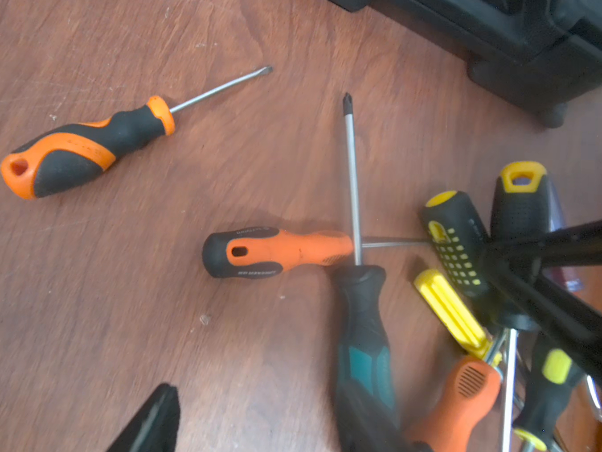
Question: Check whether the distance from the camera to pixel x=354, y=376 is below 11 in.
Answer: yep

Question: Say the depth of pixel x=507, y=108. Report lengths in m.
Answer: Depth: 0.259 m.

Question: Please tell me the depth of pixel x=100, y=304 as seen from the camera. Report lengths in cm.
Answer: Somewhere near 14.2 cm.

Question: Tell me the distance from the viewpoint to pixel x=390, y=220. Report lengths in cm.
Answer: Estimated at 20.9 cm.

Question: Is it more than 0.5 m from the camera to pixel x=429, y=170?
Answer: nope

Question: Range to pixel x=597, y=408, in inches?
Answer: Pixel x=597, y=408 sits about 9.7 in away.

